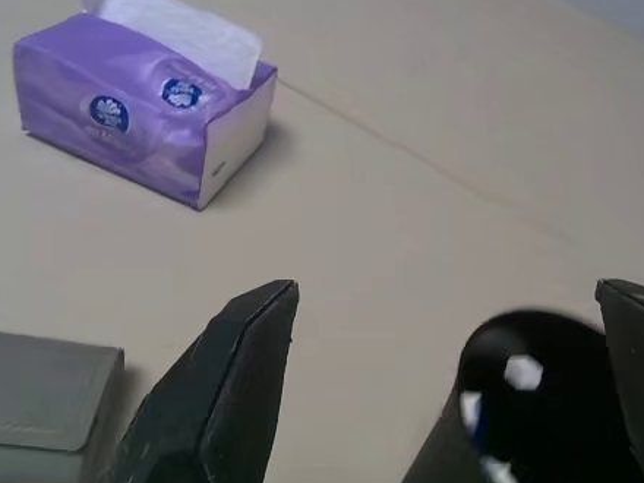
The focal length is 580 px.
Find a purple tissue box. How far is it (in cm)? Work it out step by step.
Location: (107, 92)
Opposite edges: (116, 173), (153, 39)
Size in pixels = sqrt((153 - 116)^2 + (173 - 39)^2) = 139 px
Real size: about 8.1 cm
Distance from the camera = focal length * real size / size in pixels = 580 * 8.1 / 139 = 33.8 cm
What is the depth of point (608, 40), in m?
0.883
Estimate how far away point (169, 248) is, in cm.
32.3
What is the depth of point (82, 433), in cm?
21.4
